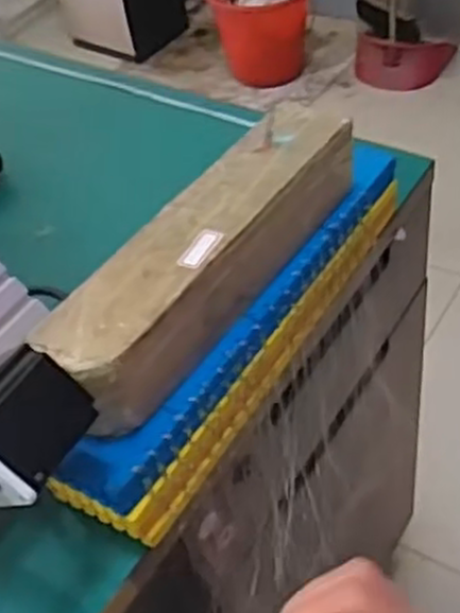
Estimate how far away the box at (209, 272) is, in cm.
54.2
